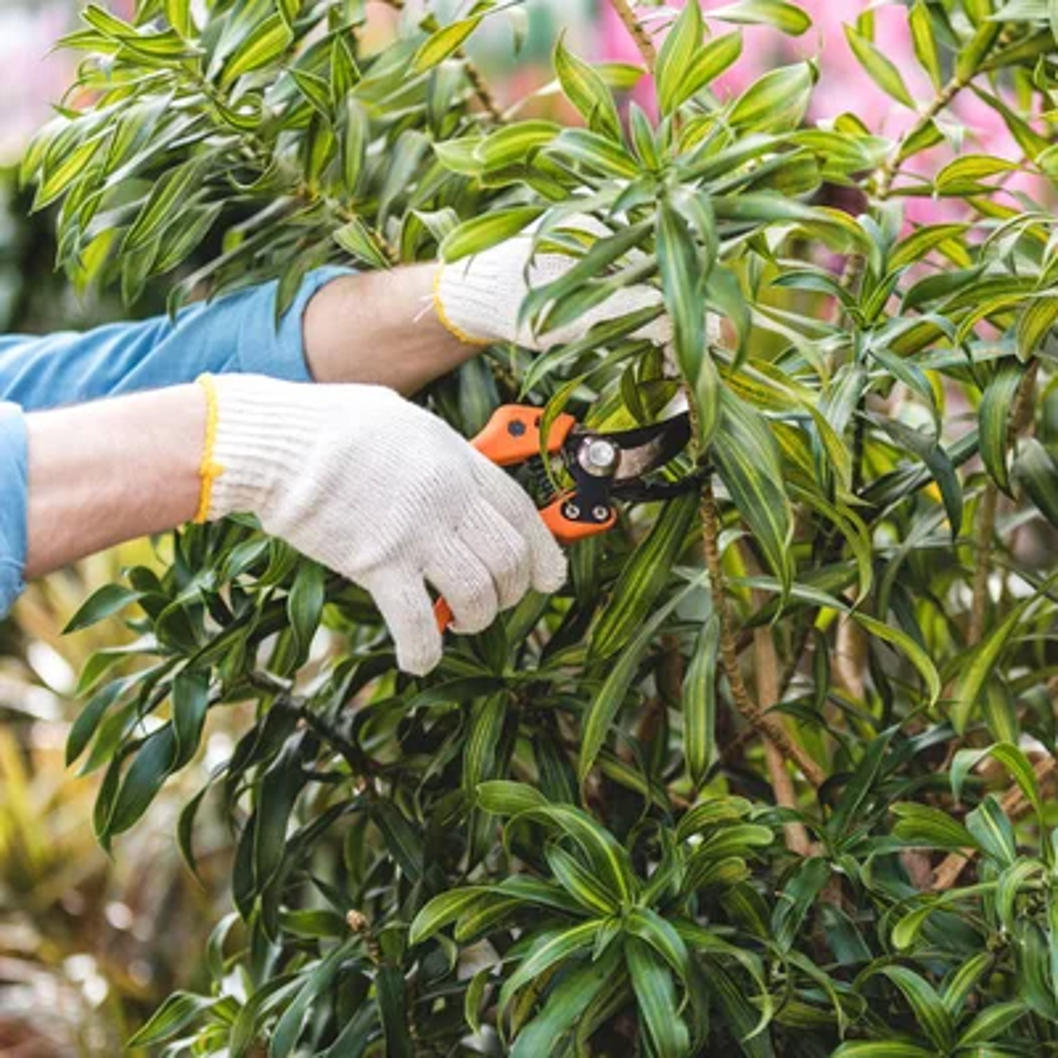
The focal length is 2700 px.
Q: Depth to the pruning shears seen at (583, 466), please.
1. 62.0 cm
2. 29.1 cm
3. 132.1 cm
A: 3
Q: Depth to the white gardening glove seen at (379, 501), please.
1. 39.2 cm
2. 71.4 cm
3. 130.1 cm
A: 3
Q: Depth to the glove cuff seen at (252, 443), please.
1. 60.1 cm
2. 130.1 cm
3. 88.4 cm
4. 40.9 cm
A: 2
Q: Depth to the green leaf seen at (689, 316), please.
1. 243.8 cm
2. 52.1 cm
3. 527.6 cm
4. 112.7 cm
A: 4
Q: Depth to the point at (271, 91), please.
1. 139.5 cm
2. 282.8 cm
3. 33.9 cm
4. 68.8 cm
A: 1
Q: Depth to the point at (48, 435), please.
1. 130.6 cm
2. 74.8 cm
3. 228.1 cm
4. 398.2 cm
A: 1
